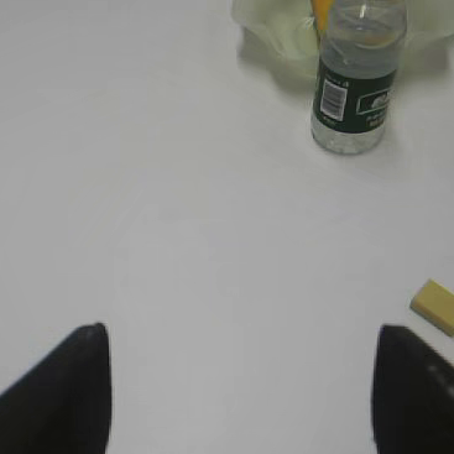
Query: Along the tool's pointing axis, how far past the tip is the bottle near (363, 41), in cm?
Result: Roughly 32.8cm ahead of the tips.
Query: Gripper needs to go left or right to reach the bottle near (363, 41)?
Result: Looks like right.
